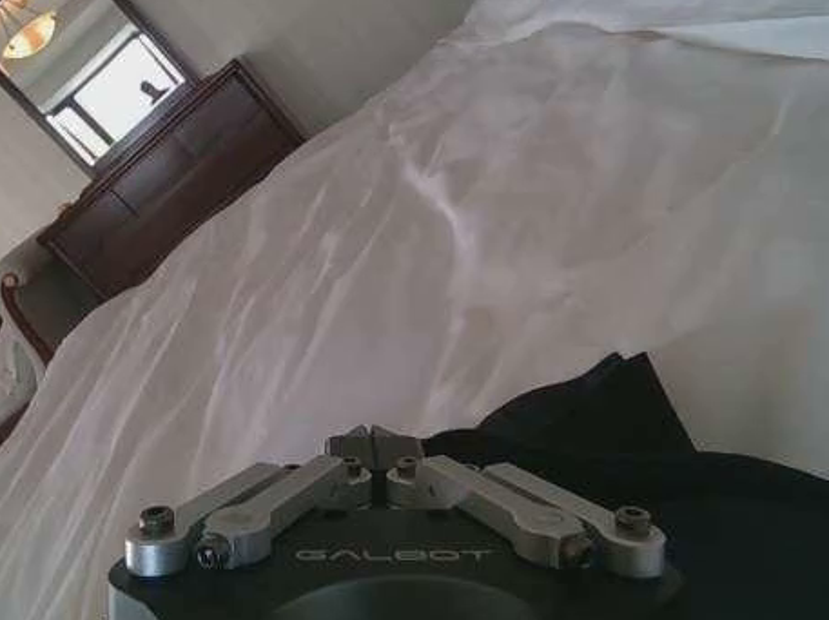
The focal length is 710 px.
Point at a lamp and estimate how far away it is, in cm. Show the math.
Pixel: (29, 35)
Opposite edges: (26, 2), (26, 57)
Size in pixels = 57 - 2 = 55 px
True size: about 23.0 cm
Depth = focal length * true size / size in pixels = 710 * 23.0 / 55 = 296.9 cm
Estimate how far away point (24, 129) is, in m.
3.291
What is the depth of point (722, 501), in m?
0.239
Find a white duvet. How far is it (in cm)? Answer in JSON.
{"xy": [655, 153], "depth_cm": 44.1}
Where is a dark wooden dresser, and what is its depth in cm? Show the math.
Pixel: (224, 138)
Opposite edges: (75, 271), (267, 98)
Size in pixels = sqrt((267 - 75)^2 + (271 - 98)^2) = 258 px
True size: about 111.4 cm
Depth = focal length * true size / size in pixels = 710 * 111.4 / 258 = 306.6 cm
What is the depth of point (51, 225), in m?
2.993
